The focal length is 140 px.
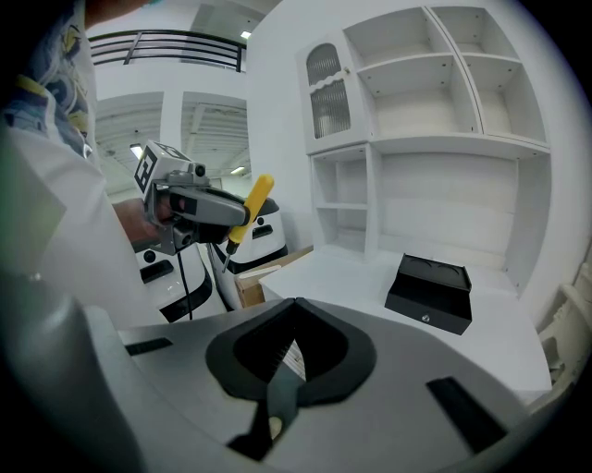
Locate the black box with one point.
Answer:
(431, 294)

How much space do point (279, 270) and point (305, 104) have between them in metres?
0.794

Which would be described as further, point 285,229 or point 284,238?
point 285,229

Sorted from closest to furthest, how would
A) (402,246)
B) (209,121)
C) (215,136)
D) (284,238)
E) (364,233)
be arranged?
(402,246) < (364,233) < (284,238) < (209,121) < (215,136)

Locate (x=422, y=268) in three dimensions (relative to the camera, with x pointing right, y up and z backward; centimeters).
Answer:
(42.4, -11.8, -37.6)

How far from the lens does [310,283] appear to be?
499mm

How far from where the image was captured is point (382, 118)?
518 mm

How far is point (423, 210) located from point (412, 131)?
1.235 ft

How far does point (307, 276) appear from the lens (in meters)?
0.536

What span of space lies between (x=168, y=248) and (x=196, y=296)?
65.0cm

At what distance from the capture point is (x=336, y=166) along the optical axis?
0.770 m

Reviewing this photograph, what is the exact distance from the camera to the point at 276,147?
1.133 meters

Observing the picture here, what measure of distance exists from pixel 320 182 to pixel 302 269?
1.449 ft

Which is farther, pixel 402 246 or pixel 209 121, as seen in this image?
pixel 209 121

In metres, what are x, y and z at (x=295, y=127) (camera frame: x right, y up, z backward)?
(-0.015, 0.812, -0.922)

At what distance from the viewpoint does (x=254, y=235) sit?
2.953ft

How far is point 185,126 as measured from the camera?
1691 mm

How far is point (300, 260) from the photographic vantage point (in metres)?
0.664
